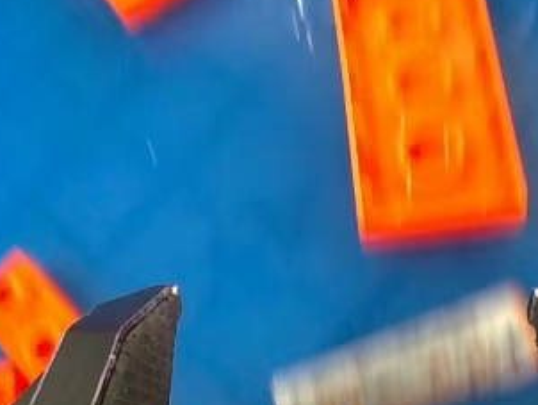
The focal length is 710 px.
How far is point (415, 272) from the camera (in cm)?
14.1
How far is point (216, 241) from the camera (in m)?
0.154
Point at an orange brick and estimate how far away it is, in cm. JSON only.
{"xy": [428, 82], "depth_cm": 14.9}
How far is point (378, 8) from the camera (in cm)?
15.7
